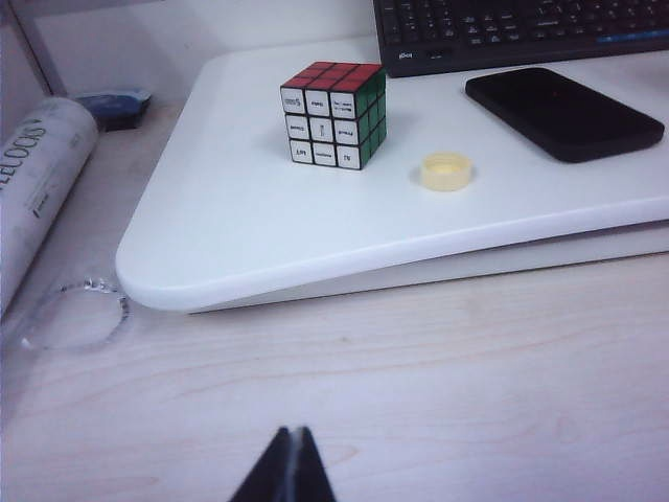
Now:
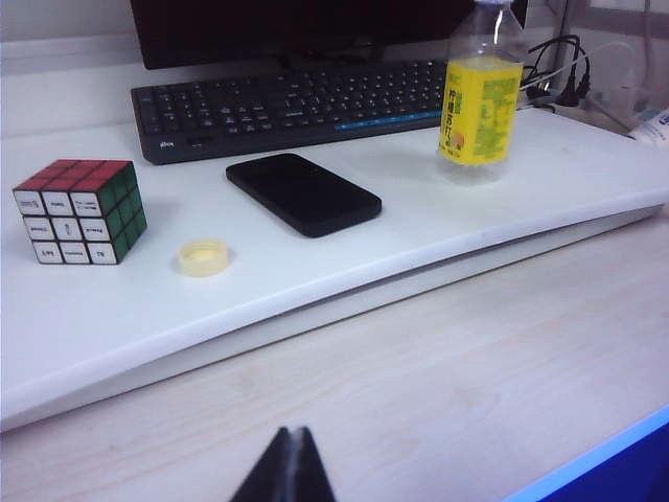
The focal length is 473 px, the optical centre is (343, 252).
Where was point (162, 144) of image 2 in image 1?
[401, 56]
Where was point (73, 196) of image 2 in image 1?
[332, 96]
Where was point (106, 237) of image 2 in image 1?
[354, 141]
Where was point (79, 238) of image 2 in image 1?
[331, 140]
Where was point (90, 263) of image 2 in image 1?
[336, 165]
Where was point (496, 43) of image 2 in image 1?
out of view
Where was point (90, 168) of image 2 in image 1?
[346, 70]
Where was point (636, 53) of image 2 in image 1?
out of view
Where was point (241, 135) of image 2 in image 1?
[485, 47]
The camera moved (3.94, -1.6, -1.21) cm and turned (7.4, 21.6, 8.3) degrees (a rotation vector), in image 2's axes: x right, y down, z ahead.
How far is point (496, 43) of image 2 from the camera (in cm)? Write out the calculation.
Match in image 1: out of view, so can't triangulate
Estimated depth ~ 39.4 cm
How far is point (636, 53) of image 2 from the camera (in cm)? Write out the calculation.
Match in image 1: out of view, so can't triangulate
Estimated depth ~ 76.9 cm
